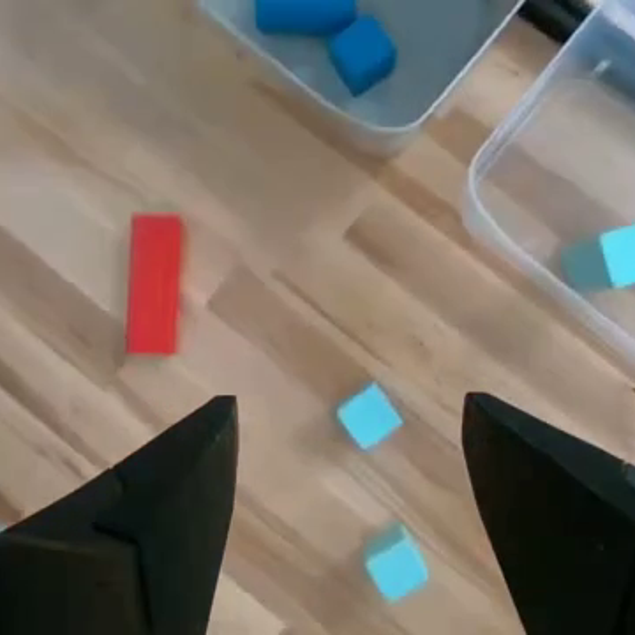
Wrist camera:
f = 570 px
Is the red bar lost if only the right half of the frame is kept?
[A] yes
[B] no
A
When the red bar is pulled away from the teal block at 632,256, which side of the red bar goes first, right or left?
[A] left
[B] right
A
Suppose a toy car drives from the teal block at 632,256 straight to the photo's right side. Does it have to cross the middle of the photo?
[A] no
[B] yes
A
